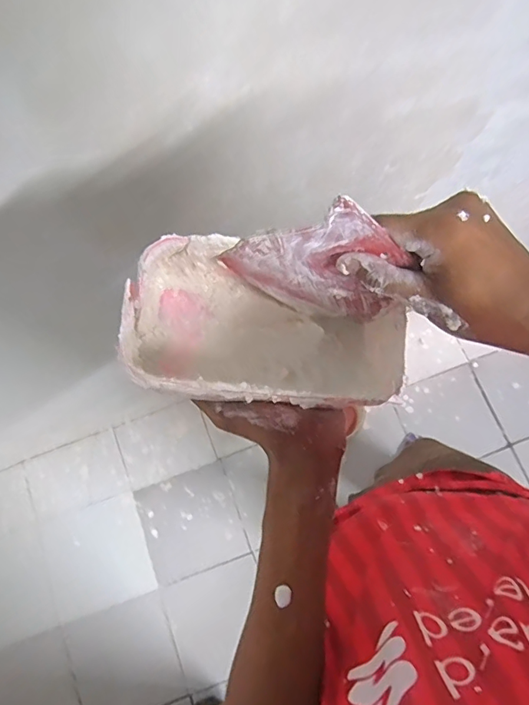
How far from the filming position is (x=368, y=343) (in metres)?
0.36

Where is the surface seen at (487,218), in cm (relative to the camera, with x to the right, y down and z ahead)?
(12.4, -7.4, 26.3)

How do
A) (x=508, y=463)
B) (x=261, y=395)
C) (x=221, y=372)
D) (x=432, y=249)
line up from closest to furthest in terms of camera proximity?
(x=432, y=249)
(x=261, y=395)
(x=221, y=372)
(x=508, y=463)

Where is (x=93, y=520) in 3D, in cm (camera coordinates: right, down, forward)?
(-53.5, 52.6, 147.6)

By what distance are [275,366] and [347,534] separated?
227mm

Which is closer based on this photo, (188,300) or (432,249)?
(432,249)

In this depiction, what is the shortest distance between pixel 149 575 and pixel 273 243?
1398mm

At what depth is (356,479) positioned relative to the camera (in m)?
1.50

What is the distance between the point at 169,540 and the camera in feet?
4.77

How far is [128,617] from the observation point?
140.4 centimetres

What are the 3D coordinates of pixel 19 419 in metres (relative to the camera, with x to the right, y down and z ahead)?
(-0.817, 0.223, 1.577)

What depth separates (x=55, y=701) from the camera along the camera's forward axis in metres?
1.34

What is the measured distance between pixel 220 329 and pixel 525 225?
1.60 metres

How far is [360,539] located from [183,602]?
45.18 inches

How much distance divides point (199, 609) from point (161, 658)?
0.17 meters

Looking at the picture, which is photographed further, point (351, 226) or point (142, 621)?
point (142, 621)

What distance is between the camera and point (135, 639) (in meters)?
1.39

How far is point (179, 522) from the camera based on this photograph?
57.94 inches

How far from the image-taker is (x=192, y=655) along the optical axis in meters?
1.37

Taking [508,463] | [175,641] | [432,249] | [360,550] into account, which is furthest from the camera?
[508,463]

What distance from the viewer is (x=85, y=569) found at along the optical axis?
143.9cm

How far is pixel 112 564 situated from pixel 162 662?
0.31 meters

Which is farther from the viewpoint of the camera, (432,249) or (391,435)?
(391,435)
